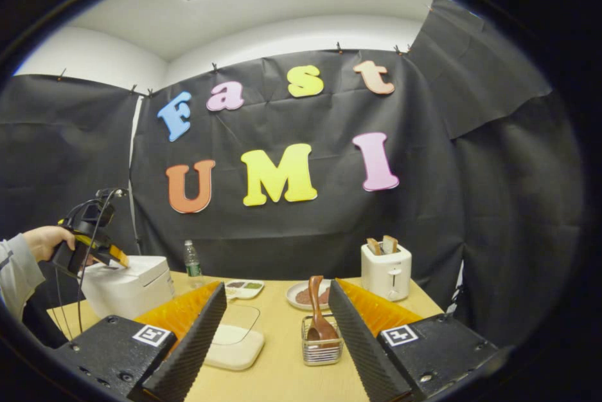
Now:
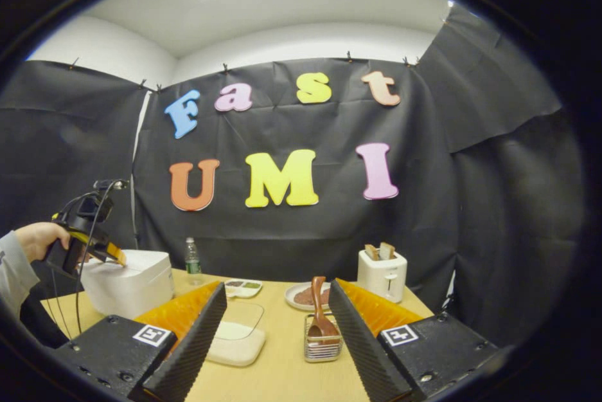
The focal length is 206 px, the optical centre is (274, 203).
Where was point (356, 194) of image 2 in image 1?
[355, 186]
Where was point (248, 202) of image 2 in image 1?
[246, 200]
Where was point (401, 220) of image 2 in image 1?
[404, 211]
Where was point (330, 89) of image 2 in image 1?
[322, 81]
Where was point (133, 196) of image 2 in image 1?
[132, 202]
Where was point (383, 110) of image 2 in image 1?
[378, 99]
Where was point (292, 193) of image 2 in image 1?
[290, 189]
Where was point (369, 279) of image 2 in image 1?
[373, 275]
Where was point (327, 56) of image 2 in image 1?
[317, 48]
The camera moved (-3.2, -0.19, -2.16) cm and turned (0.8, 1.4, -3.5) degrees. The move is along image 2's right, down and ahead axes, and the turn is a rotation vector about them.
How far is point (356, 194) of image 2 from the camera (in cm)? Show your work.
Same point in image 1: (355, 186)
Lens distortion: small
Corrected for the turn = (355, 186) rotated by (-0.8, -1.4, 3.5) degrees = (350, 194)
Disparity in x = 350 - 356 = -6 px, too small to triangulate
Depth by eye ~ 88.4 cm
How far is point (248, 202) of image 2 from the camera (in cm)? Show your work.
Same point in image 1: (246, 200)
Lens distortion: small
Corrected for the turn = (246, 200) rotated by (-0.8, -1.4, 3.5) degrees = (241, 201)
Disparity in x = 241 - 248 = -7 px, too small to triangulate
Depth by eye ~ 100.8 cm
